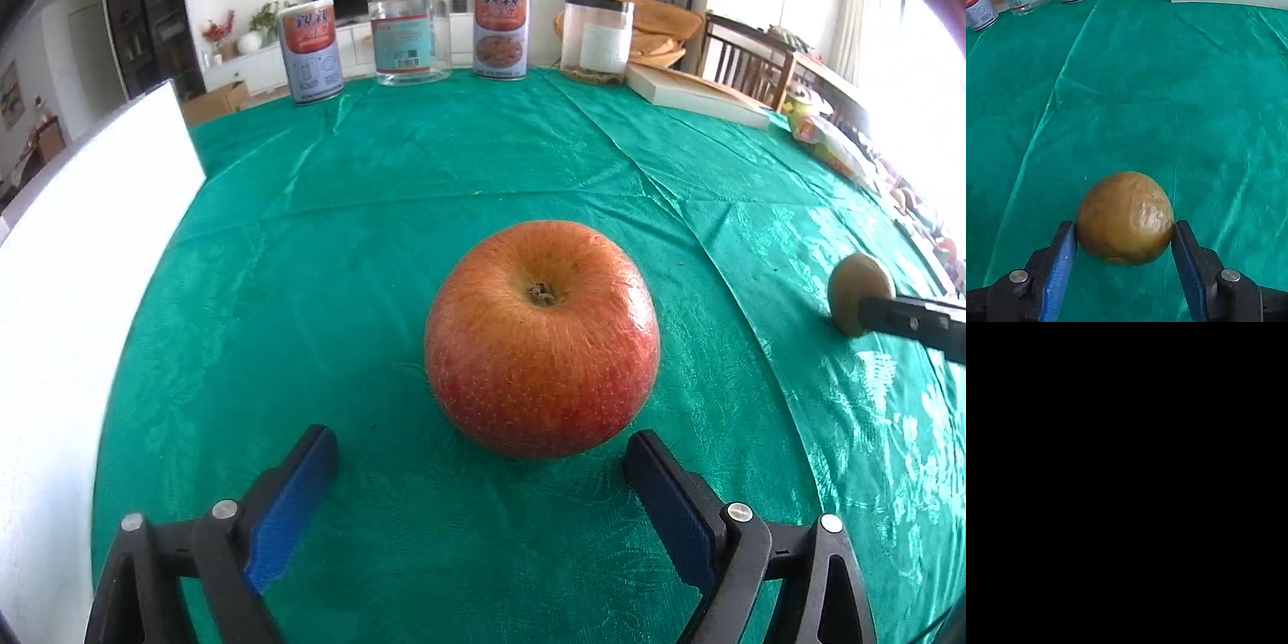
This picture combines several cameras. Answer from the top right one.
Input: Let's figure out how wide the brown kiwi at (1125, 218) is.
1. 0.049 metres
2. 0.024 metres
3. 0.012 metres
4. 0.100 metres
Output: 1.
